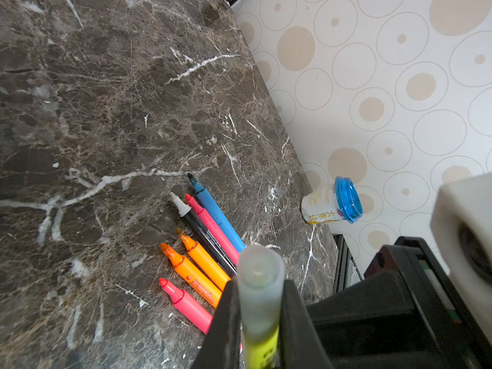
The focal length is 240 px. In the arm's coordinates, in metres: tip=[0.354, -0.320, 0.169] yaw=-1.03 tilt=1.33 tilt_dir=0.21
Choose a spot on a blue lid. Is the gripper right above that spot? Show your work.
Blue lid: pixel (350, 205)
Where the gripper would land: (259, 291)
Offset right in the picture ≈ 0.366 m
Offset up in the picture ≈ 0.214 m
Picture right, in the arm's axes = (cos(yaw), sin(yaw)) = (cos(-1.03), sin(-1.03)) = (0.515, -0.857)
Picture up, in the arm's axes = (-sin(yaw), cos(yaw)) = (0.857, 0.515)
Move = offset right * picture right + offset up * picture up = 0.366 * (0.515, -0.857) + 0.214 * (0.857, 0.515) = (0.372, -0.203) m
Goal = tip + move = (0.354, -0.320) + (0.372, -0.203) = (0.726, -0.523) m
Length of the move = sqrt(0.372^2 + (-0.203)^2) = 0.424 m
Lined up (within 0.02 m)? 0.424 >= 0.02, so no
